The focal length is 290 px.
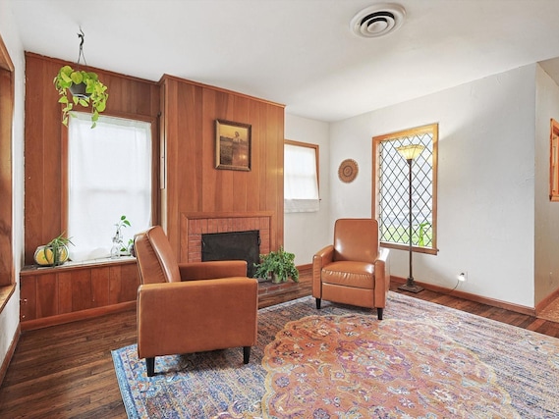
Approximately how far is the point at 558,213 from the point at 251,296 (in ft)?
12.8

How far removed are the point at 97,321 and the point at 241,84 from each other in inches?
115

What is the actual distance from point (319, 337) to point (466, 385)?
3.20 feet

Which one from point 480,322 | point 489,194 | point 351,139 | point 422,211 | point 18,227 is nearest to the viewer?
point 18,227

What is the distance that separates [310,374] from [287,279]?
1.95 m

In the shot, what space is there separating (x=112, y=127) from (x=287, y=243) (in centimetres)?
284

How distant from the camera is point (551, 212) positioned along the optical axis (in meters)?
3.35

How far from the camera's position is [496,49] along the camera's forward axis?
2.67 metres

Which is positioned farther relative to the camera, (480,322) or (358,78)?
(358,78)

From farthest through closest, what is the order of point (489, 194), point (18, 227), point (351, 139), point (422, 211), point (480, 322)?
point (351, 139) → point (422, 211) → point (489, 194) → point (480, 322) → point (18, 227)

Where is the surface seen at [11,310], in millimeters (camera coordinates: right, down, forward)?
(-1959, 737, 2006)

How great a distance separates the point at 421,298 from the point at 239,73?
326 centimetres

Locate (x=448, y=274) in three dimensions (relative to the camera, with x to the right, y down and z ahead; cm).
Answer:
(205, 79, 359)

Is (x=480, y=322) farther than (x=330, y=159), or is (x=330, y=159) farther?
(x=330, y=159)

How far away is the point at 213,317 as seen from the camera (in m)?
1.83

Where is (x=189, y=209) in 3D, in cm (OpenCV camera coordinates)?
(-103, 0, 322)

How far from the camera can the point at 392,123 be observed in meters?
4.21

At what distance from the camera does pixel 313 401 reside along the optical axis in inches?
62.4

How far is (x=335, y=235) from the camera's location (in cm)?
341

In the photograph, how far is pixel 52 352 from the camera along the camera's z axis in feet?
6.71

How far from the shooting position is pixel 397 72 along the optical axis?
10.2 ft

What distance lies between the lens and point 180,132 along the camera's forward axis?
315 centimetres

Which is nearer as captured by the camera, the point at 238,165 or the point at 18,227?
the point at 18,227
